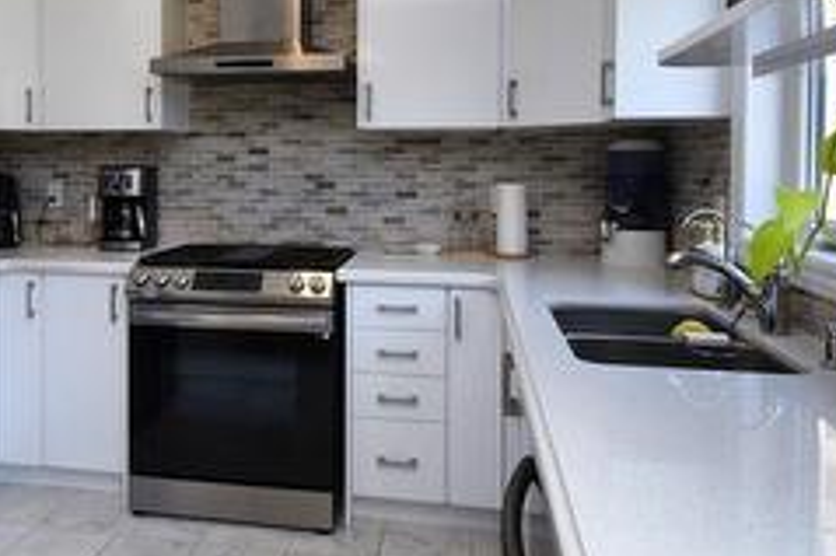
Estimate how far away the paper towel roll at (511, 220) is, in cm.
273.0
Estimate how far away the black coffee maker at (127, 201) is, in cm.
301.4
